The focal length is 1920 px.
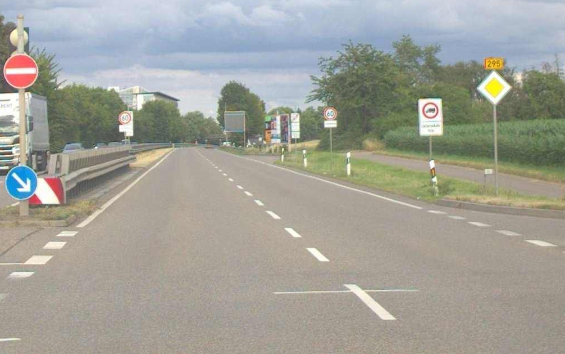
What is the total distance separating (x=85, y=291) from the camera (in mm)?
19240

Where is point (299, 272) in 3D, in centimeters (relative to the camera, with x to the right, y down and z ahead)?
(20, 109, 2225)

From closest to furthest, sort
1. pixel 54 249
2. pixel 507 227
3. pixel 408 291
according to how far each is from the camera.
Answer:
pixel 408 291, pixel 54 249, pixel 507 227

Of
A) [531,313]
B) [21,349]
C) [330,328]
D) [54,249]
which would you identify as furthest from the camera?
[54,249]

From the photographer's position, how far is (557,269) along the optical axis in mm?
23006

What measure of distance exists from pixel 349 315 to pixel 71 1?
17579 mm

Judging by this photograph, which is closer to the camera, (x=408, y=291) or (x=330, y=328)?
(x=330, y=328)

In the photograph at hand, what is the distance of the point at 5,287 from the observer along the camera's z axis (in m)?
19.8

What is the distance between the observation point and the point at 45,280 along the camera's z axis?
68.2ft

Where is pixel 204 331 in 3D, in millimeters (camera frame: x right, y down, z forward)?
(-626, 1221, 15359)

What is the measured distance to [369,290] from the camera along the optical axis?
1956cm

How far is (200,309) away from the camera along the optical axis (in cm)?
1731

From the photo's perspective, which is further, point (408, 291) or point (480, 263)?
point (480, 263)

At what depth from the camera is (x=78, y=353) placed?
1370cm

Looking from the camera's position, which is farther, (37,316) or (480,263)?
(480,263)

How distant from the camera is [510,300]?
61.4 ft

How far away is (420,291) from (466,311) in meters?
2.18

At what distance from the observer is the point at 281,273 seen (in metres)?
21.9

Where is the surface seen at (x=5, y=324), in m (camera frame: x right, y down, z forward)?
(-2.30, 1.21, 15.89)

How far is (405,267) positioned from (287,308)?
18.2ft

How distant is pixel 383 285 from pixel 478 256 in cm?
512

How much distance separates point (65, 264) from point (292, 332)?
337 inches

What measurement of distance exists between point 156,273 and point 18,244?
556 cm
